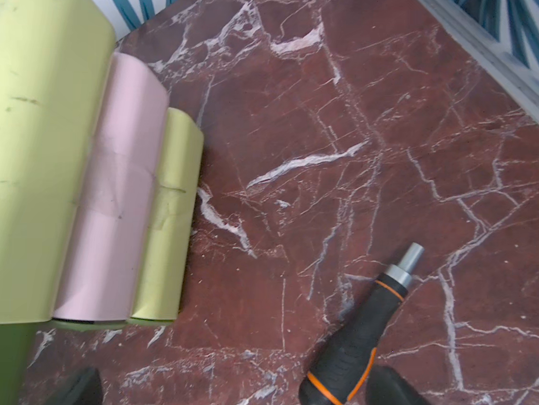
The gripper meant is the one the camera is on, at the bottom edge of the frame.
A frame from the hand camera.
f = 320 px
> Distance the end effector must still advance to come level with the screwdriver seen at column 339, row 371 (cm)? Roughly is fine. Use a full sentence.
Only counting the approach direction, the screwdriver seen at column 339, row 371 is forward of the fingertip plane by 10 cm.
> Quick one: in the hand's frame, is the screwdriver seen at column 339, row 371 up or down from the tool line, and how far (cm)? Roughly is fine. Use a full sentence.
The gripper's vertical error to the screwdriver seen at column 339, row 371, expressed in its own frame, is 13 cm down.
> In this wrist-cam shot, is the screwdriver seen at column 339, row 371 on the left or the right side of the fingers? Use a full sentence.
The screwdriver seen at column 339, row 371 is positioned to the gripper's right.
